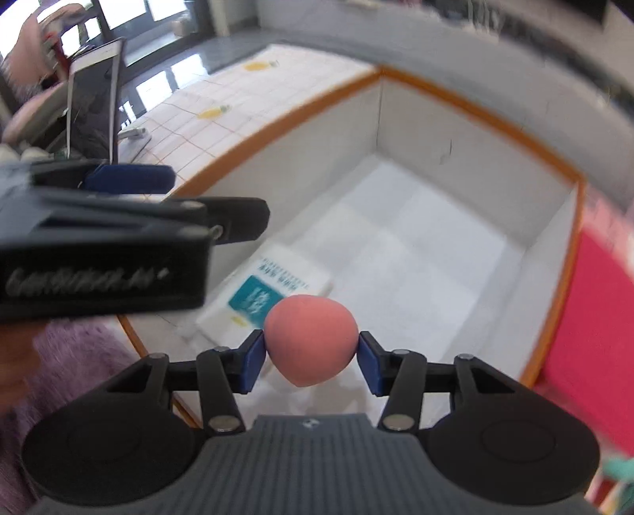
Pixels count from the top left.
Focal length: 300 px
Between the teal label located at 274,289 and the pink egg-shaped soft ball located at 311,340, how far is it?
(A) 31.9 centimetres (B) 12.1 centimetres (C) 51.9 centimetres (D) 19.6 centimetres
(B)
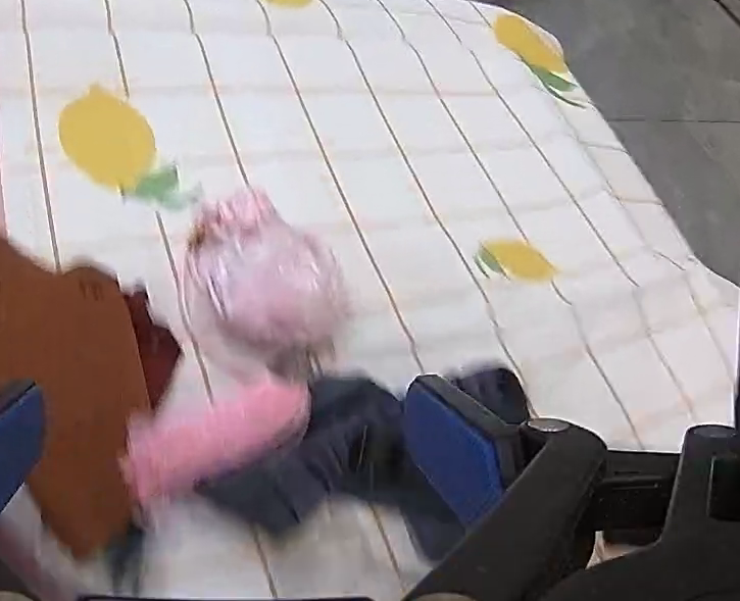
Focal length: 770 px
Between the sachet located at 267,279 and the point at 182,305, how far is it?
(A) 4.1 centimetres (B) 1.9 centimetres
(A)
